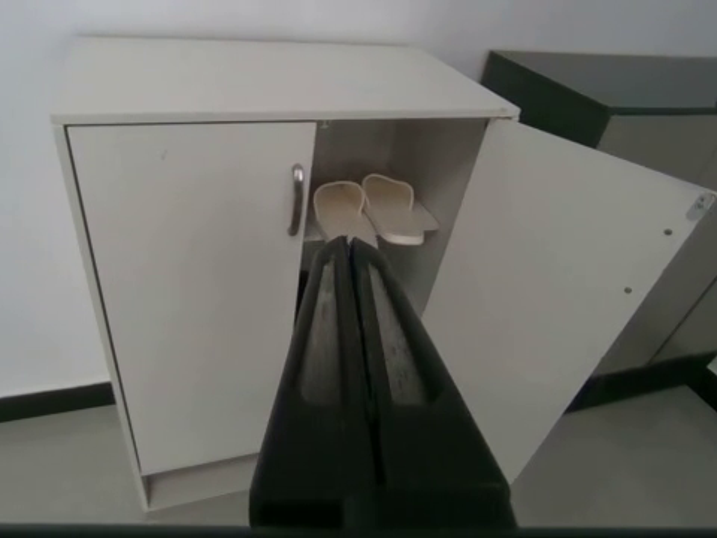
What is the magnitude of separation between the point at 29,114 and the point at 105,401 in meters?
0.61

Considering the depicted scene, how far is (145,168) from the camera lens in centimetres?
45.3

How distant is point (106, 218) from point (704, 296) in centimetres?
115.1

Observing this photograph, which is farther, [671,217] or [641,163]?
[641,163]

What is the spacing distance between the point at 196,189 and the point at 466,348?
19.03 inches

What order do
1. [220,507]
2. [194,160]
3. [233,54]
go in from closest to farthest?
1. [194,160]
2. [233,54]
3. [220,507]

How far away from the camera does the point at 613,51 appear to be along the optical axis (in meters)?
0.94

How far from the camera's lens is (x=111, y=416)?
38.16 inches

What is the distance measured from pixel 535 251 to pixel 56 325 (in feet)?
2.66

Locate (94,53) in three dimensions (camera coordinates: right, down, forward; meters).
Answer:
(-0.312, -0.256, 0.552)

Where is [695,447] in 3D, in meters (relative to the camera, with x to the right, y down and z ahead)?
(0.823, 0.440, 1.283)

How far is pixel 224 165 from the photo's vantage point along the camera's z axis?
0.49 metres

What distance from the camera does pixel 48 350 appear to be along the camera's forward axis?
2.863 feet

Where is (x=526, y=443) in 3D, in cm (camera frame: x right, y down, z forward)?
(25.4, 26.6, 77.1)

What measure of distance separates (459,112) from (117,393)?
1.800ft

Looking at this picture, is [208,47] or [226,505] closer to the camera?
[208,47]

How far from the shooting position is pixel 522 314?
2.263ft

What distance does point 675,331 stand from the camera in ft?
3.77

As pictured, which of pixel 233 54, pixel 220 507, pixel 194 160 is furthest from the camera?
pixel 220 507

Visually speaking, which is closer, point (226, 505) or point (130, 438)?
point (130, 438)

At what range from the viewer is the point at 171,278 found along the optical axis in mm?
542

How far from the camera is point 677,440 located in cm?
128.3

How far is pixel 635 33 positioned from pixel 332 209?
2.197 ft
